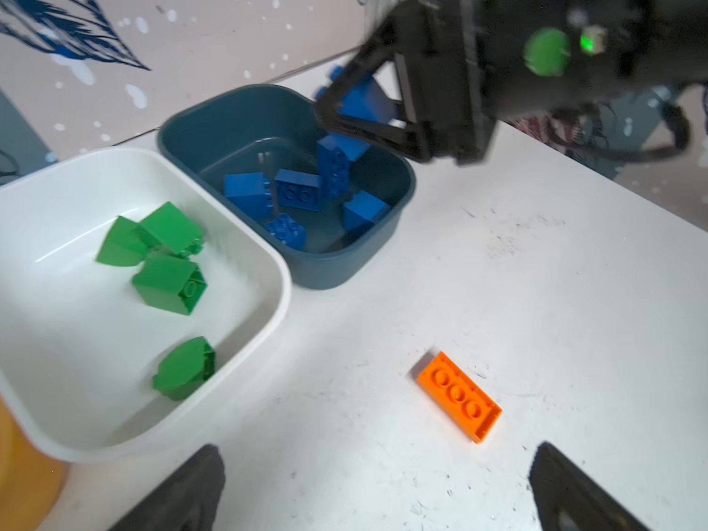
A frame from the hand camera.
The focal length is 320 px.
(1) please estimate depth for the orange brick @ <466, 403>
Roughly is fine. Answer in a sentence.
Solution: Its depth is about 253 millimetres.
(2) What side-to-side motion aligns the claw with the orange brick @ <466, 403>? Roughly is fine. Tell me briefly.
Solution: 75 millimetres to the right, roughly.
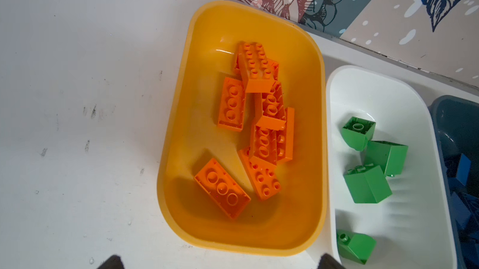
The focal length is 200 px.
(3) please estimate depth for the yellow-orange rounded plastic tub @ <278, 225>
Roughly is fine. Answer in a sentence.
Solution: Its depth is about 239 millimetres.
(4) What side-to-side motion aligns the claw with the orange brick @ <229, 196>? Roughly is fine. Tell me briefly.
Solution: 14 millimetres to the right, roughly.
